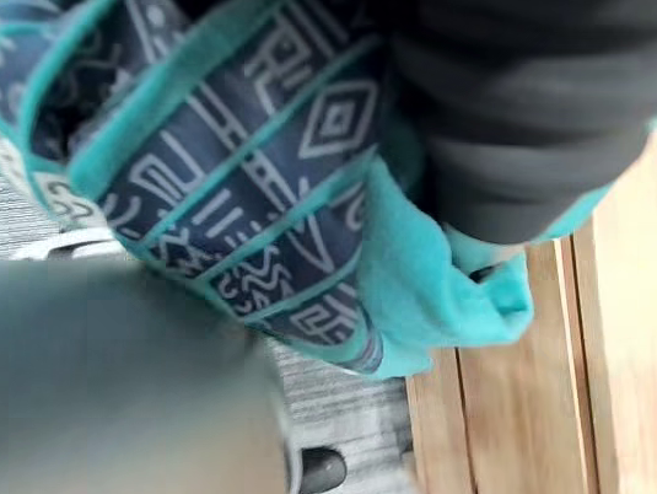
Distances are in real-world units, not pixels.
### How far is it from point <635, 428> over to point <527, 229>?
Close to 0.199 m.

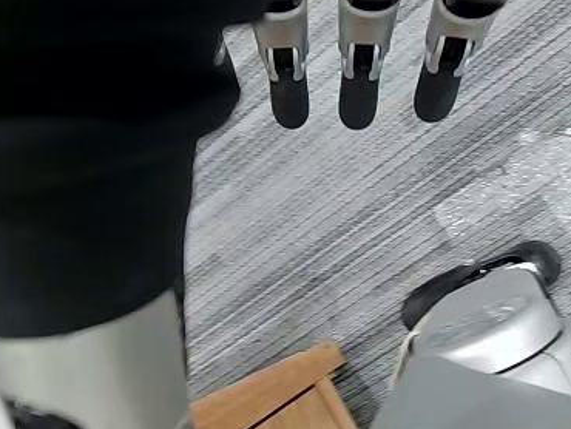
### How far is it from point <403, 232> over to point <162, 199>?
Close to 0.567 m.

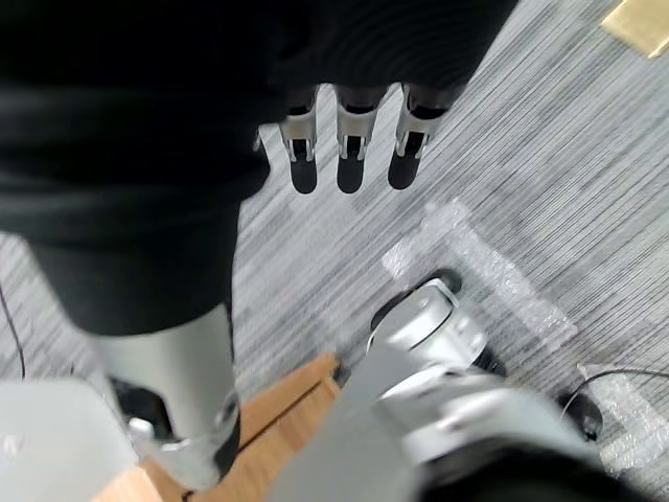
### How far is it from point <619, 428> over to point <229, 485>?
Close to 0.633 m.

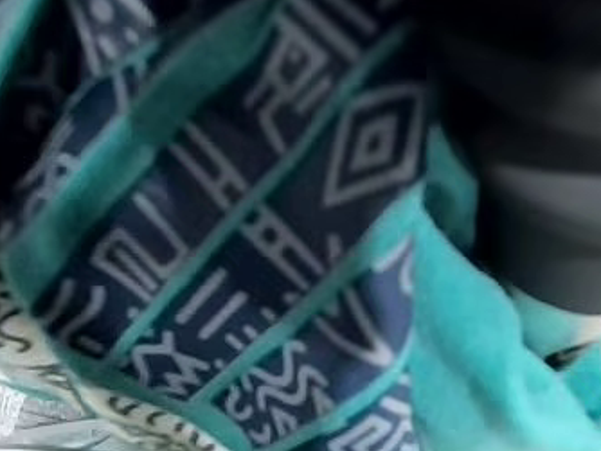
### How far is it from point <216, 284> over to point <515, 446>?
Close to 0.051 m.

